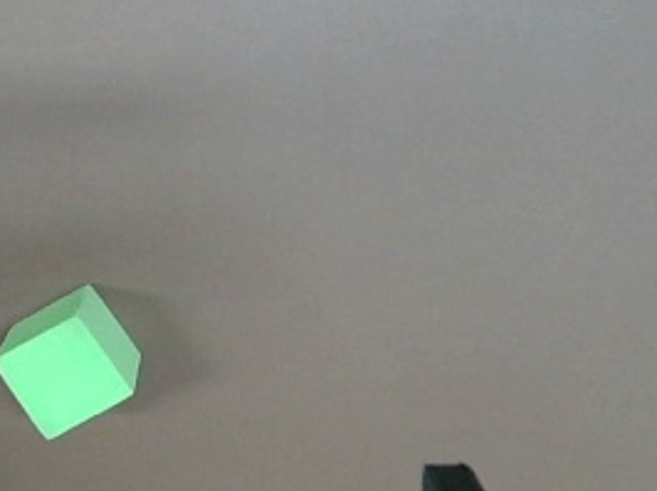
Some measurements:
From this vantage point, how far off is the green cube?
Around 0.55 metres.
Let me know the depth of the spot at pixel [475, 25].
Around 0.58 metres.
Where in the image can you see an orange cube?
Not visible.
